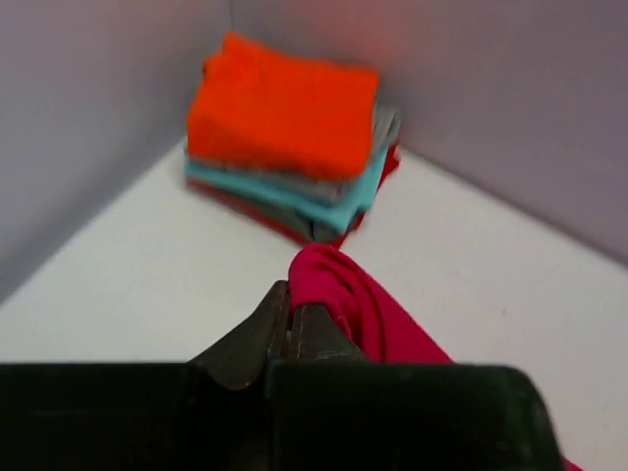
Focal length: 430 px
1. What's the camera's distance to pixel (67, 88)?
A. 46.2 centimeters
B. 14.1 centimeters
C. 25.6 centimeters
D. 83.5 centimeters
A. 46.2 centimeters
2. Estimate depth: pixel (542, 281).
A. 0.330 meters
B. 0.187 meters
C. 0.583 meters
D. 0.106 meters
C. 0.583 meters
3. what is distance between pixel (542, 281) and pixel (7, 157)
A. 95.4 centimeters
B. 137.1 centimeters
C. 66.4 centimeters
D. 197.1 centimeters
C. 66.4 centimeters
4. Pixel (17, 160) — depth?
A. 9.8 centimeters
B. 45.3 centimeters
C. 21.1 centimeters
B. 45.3 centimeters
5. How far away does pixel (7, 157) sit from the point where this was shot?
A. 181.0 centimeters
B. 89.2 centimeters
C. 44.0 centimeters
C. 44.0 centimeters
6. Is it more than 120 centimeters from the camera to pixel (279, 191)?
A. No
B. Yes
A. No
